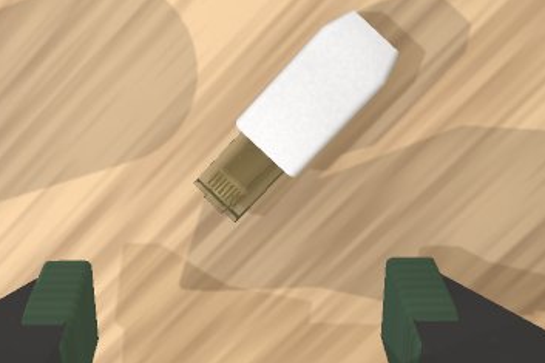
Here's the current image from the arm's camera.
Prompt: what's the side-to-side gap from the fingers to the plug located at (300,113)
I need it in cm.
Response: 1.1 cm right

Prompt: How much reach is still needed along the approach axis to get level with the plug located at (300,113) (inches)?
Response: 0.4 in

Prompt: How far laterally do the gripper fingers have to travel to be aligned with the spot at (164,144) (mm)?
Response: 16 mm left

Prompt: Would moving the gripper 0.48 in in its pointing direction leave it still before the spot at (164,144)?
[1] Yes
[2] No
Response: 1

